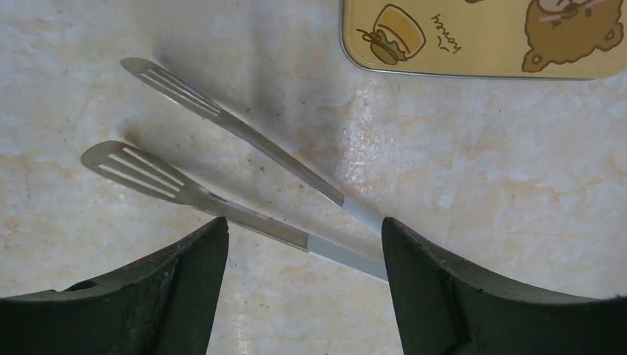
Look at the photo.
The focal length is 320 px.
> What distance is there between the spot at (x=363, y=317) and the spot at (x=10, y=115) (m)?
Approximately 0.29 m
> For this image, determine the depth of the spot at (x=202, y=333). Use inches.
Approximately 4 in
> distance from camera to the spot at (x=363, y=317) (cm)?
Approximately 27 cm
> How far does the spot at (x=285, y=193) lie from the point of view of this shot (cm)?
Approximately 23 cm
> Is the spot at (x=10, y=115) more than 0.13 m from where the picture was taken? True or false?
True
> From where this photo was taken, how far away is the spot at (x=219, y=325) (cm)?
Approximately 27 cm
